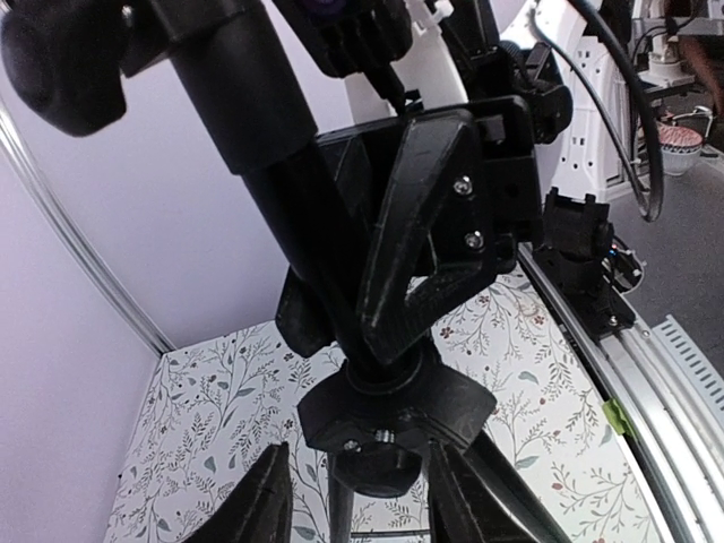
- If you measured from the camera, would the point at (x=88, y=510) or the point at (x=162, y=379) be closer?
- The point at (x=88, y=510)
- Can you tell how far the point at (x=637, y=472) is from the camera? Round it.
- 28 cm
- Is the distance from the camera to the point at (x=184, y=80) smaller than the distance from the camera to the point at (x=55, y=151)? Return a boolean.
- True
